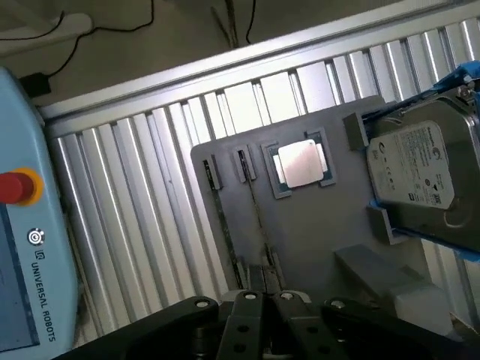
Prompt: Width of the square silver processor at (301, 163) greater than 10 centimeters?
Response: no

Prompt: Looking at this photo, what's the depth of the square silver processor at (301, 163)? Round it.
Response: 29 centimeters from the camera.

